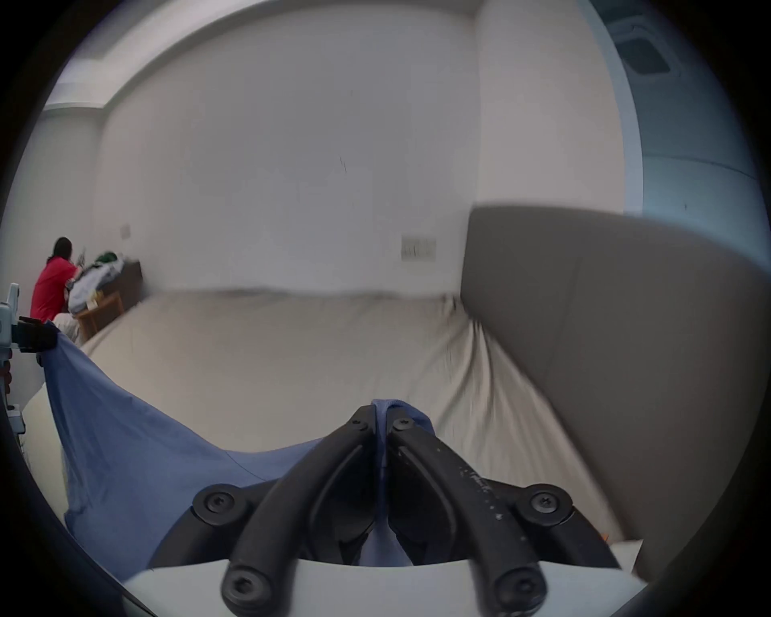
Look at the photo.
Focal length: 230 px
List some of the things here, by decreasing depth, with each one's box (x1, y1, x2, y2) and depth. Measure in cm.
white wall socket: [401, 235, 436, 262]; 112.6 cm
beige bed sheet: [23, 292, 623, 541]; 58.0 cm

